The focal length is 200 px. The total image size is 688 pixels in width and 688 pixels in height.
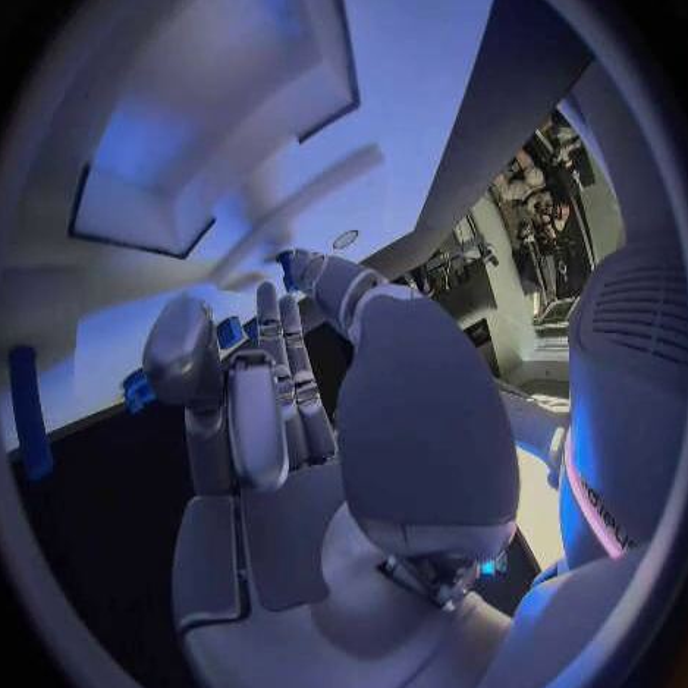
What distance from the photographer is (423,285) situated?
2.240 ft

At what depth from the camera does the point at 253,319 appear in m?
0.192

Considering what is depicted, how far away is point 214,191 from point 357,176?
7.6 centimetres

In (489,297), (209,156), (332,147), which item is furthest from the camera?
(489,297)

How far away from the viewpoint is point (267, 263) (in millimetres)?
118

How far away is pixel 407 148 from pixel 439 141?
26 mm

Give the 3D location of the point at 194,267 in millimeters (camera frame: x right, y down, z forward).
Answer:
(-77, -32, 82)

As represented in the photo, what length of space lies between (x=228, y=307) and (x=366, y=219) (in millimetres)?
122

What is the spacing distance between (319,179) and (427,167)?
86 millimetres

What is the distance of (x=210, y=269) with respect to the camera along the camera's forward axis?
0.092 metres

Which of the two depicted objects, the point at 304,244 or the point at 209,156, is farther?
the point at 304,244

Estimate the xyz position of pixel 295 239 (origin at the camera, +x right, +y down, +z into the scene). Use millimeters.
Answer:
(-29, -51, 111)

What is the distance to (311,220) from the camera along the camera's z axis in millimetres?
103

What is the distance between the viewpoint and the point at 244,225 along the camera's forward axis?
0.262 ft

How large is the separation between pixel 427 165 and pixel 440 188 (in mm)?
59

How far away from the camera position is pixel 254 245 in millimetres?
96

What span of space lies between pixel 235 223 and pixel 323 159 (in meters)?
0.045

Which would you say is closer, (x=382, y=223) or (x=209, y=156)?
(x=209, y=156)

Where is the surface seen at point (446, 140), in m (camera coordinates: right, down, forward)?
(0.065, -0.103, 0.089)

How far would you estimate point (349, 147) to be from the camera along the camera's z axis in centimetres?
7.1

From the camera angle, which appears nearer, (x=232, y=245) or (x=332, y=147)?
(x=332, y=147)

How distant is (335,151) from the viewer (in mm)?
70

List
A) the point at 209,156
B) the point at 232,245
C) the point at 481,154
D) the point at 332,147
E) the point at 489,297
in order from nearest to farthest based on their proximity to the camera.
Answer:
1. the point at 209,156
2. the point at 332,147
3. the point at 232,245
4. the point at 481,154
5. the point at 489,297
